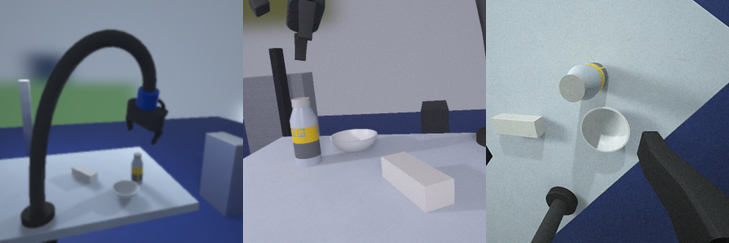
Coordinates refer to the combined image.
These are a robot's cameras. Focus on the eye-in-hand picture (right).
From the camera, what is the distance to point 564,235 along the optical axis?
2030 millimetres

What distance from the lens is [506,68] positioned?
28.2 cm

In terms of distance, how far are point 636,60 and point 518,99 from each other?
0.25 m

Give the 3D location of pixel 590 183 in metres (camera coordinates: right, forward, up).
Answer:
(-0.044, 0.367, -0.153)

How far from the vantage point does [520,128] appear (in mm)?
298

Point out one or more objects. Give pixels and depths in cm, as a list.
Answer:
- block [518, 125]: 29.6 cm
- bottle [583, 81]: 15.6 cm
- bowl [605, 129]: 29.5 cm

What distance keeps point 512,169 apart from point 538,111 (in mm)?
224

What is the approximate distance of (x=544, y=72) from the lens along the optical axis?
0.896 ft

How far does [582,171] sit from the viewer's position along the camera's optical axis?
0.36 m

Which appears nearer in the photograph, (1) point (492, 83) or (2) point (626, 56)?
(2) point (626, 56)

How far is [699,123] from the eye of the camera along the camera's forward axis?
1.11 metres

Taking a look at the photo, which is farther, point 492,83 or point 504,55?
point 492,83

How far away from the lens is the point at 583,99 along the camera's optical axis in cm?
18.9

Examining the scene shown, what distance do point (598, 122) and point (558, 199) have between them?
25.1 centimetres

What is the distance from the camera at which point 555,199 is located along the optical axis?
38.8 centimetres

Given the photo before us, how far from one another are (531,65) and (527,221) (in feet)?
1.74

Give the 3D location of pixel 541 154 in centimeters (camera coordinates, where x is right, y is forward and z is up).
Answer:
(-16.9, 36.0, -8.3)
